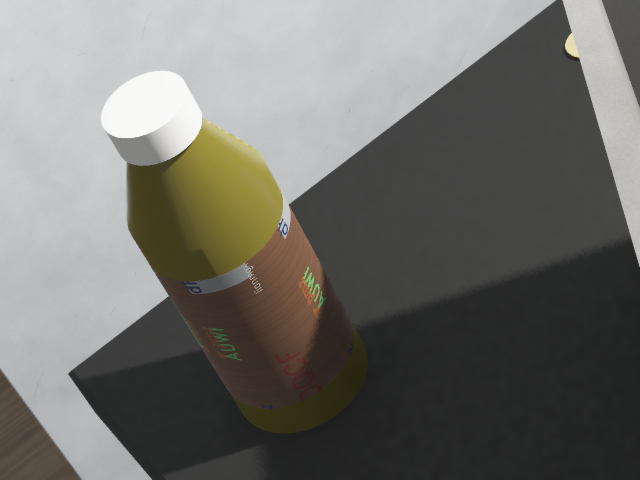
Of the two, the spot at pixel [587, 21] and the spot at pixel [357, 469], the farther is the spot at pixel [357, 469].
Measured from the camera, the bottle at [233, 259] is 693 millimeters away.
From the viewpoint of this photo, the spot at pixel [285, 235] is 707 millimeters away.
